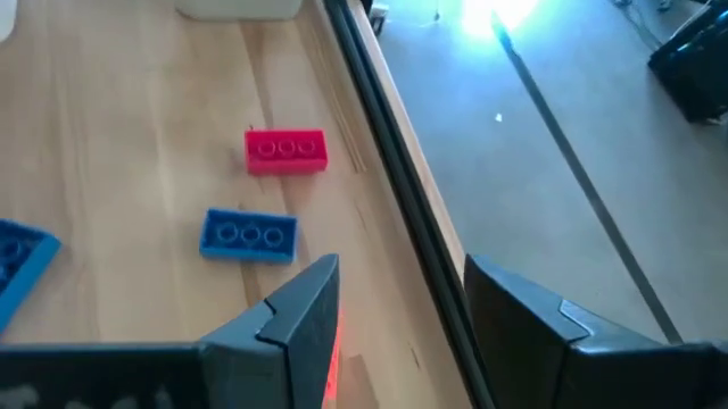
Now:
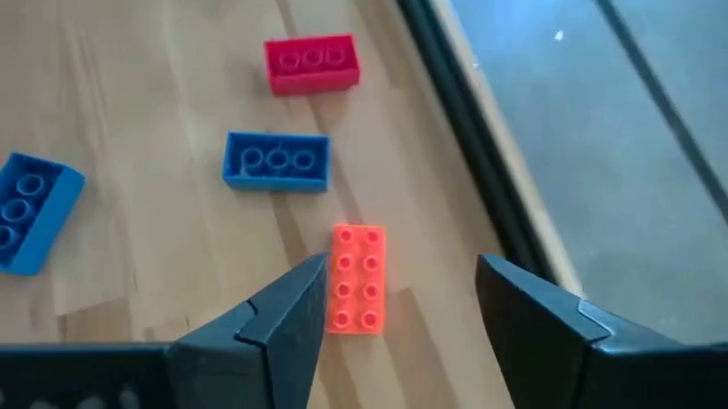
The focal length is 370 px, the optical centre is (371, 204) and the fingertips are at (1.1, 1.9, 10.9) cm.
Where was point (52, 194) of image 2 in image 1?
[30, 260]
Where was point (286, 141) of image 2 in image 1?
[258, 219]
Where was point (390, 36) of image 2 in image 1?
[354, 131]
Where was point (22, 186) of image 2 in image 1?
[0, 251]
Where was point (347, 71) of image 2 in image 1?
[316, 160]
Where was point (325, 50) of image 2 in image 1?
[298, 141]
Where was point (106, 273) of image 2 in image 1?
[70, 338]
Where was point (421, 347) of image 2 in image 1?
[368, 408]
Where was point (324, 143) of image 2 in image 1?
[293, 223]
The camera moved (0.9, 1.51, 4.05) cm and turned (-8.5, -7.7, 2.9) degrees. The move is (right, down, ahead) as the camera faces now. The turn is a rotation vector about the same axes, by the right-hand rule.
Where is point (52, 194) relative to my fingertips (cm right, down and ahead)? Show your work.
In image 1: (30, 260)
Lens distortion: small
With the camera's turn undone = (30, 260) rotated by (8.5, 7.7, -2.9) degrees = (117, 216)
Shift in x = 117 − 52 = 65 px
Pixels from centre = 117 − 371 = -254 px
Depth = (focal length × move right − pixels from centre × move ahead) / shift = (370 × 0.9 − (-254) × 4.05) / 65 = (333 − (-1028.7)) / 65 = 1361.7 / 65 = 20.9 cm
Right of the camera ≈ -18.3 cm
Down from the camera ≈ -0.6 cm
Offset = (right, down, depth) − fingertips = (-18.3, -0.6, 20.9) − (1.1, 1.9, 10.9) = (-19.4, -2.5, 10.0) cm
Between the fingers? no
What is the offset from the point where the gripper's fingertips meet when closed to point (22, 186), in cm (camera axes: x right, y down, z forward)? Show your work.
In image 1: (0, 251)
Lens distortion: small
With the camera's turn undone = (0, 251) rotated by (8.5, 7.7, -2.9) degrees = (92, 209)
Shift in x = 92 − 22 = 70 px
Pixels from centre = 92 − 371 = -279 px
Depth = (focal length × move right − pixels from centre × move ahead) / shift = (370 × 0.9 − (-279) × 4.05) / 70 = (333 − (-1129.95)) / 70 = 1462.95 / 70 = 20.9 cm
Right of the camera ≈ -20.0 cm
Down from the camera ≈ -1.0 cm
Offset = (right, down, depth) − fingertips = (-20.0, -1.0, 20.9) − (1.1, 1.9, 10.9) = (-21.1, -2.9, 10.0) cm
Between the fingers? no
